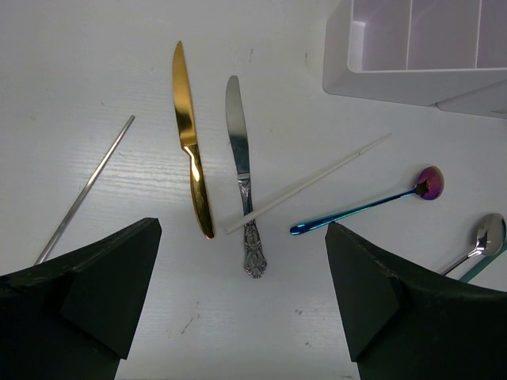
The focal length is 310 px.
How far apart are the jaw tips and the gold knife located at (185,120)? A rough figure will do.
223 mm.

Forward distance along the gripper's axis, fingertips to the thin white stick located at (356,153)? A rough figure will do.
190 mm.

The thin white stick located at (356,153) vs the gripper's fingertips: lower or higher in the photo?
Higher.

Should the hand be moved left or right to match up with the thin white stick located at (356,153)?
Right.

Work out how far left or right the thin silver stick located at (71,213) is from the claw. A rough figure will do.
187 mm left.

